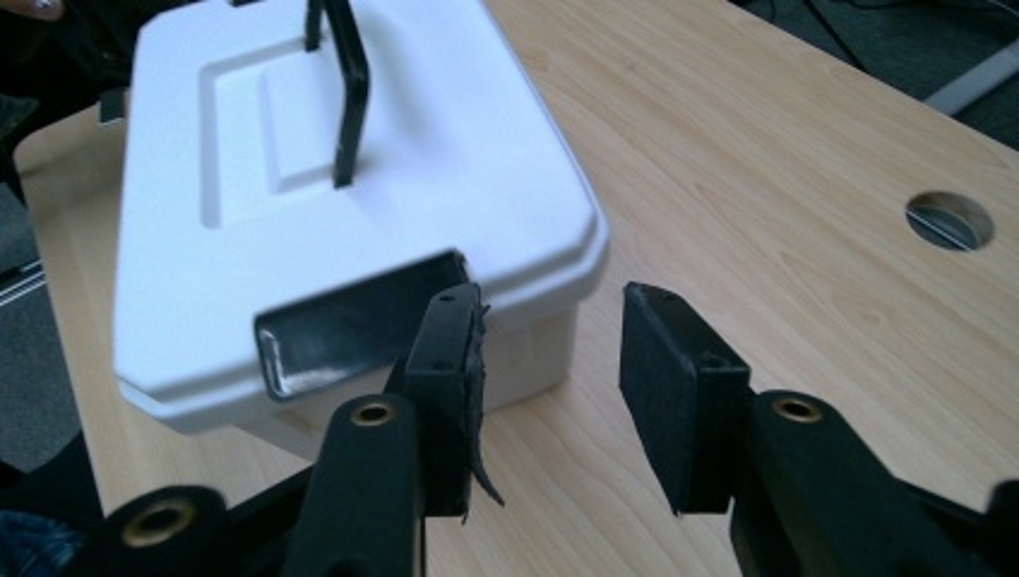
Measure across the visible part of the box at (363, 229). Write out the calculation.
Physical size: about 18.5 cm
Edge pixels: (121, 229), (606, 229)
Apparent size = 606 - 121 = 485 px
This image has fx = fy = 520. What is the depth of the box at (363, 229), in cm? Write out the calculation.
Depth = focal length * physical size / apparent size = 520 * 18.5 / 485 = 19.8 cm
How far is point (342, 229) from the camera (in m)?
0.189
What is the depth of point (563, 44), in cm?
46.4
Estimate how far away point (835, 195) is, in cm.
35.2
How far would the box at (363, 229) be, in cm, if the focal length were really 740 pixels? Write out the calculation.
Depth = focal length * physical size / apparent size = 740 * 18.5 / 485 = 28.2 cm
